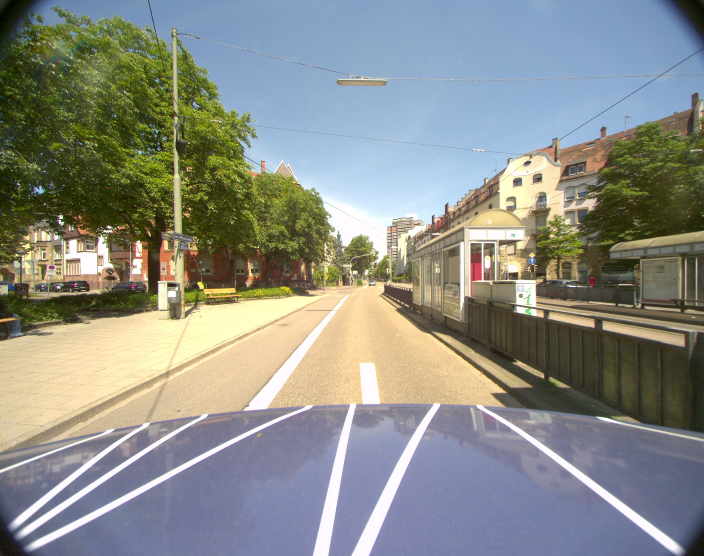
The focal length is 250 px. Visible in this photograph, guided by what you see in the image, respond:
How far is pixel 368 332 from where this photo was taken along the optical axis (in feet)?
24.6

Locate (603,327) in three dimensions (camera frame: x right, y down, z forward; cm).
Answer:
(823, 152, 813)

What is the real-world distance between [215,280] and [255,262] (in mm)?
5917

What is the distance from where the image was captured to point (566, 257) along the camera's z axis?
3430cm

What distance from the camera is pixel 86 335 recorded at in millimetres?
6544

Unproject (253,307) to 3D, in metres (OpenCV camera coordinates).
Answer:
(-5.49, 1.46, 13.63)

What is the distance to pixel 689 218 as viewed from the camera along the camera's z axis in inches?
620

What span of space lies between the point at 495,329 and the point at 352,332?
424cm

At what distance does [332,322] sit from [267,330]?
7.83ft

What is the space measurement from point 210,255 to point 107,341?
96.5ft

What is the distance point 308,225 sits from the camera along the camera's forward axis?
24.0m

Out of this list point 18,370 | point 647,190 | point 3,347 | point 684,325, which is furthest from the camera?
point 647,190

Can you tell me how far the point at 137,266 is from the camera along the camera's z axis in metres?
41.5

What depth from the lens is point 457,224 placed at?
55592 millimetres

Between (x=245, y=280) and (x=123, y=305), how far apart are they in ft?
82.7

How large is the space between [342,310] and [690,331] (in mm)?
12115

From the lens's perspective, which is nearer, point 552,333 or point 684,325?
point 552,333

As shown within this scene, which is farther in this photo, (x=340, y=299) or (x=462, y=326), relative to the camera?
(x=340, y=299)

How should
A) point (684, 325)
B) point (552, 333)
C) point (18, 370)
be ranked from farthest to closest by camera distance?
point (684, 325) → point (18, 370) → point (552, 333)

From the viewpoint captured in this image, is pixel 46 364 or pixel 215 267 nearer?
pixel 46 364

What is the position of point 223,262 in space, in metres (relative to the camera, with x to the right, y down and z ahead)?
(-17.55, -2.46, 33.38)

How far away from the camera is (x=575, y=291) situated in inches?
545

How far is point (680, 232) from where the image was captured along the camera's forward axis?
15991 millimetres
